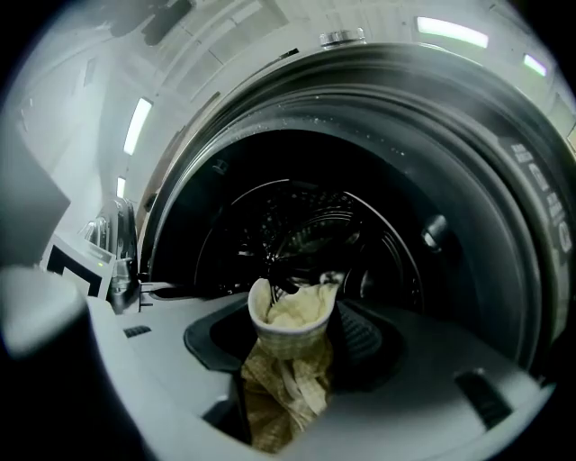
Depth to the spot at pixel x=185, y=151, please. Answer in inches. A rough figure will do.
It's about 41 inches away.
